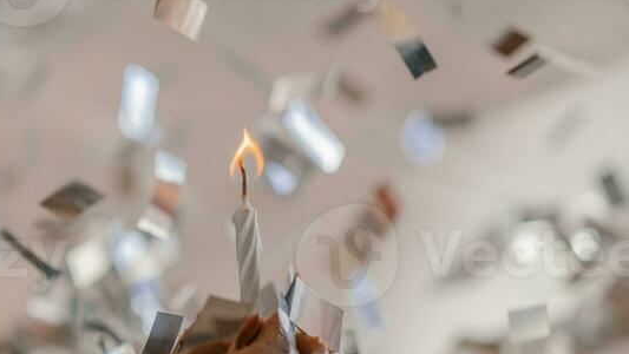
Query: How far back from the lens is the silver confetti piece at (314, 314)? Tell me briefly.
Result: Close to 41.0 centimetres.
